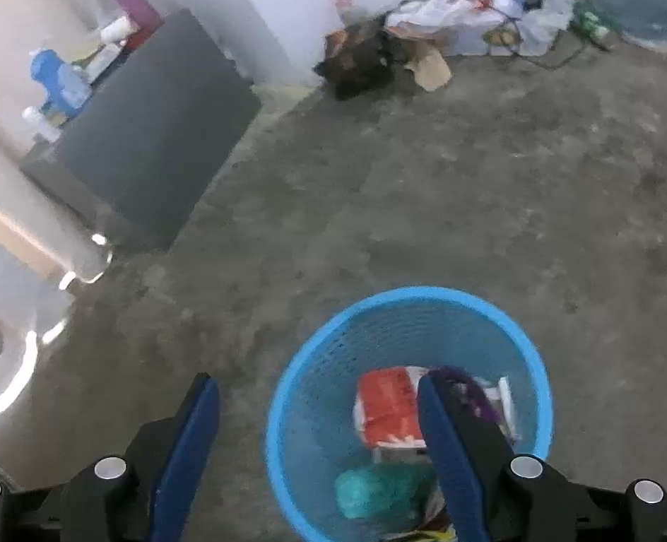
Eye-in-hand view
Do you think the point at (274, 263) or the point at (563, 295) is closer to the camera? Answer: the point at (563, 295)
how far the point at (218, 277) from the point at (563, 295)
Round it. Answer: 25in
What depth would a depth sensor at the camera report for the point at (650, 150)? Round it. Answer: 22in
